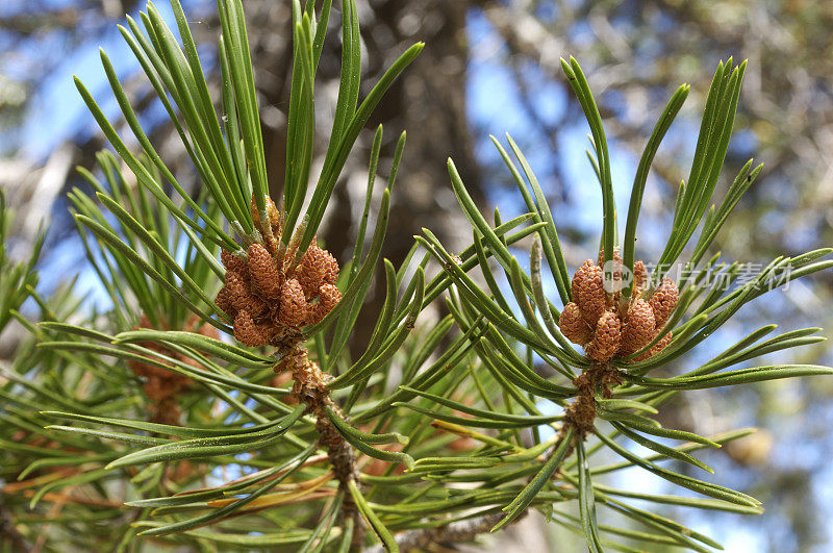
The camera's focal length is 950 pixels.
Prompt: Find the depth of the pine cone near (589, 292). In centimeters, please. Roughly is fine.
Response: 22 centimeters

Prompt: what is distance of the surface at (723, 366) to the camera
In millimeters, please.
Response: 212 millimeters

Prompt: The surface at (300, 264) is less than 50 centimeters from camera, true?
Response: Yes

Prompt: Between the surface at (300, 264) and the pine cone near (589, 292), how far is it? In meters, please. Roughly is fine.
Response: 0.07 meters

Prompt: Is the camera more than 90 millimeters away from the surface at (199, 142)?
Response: Yes

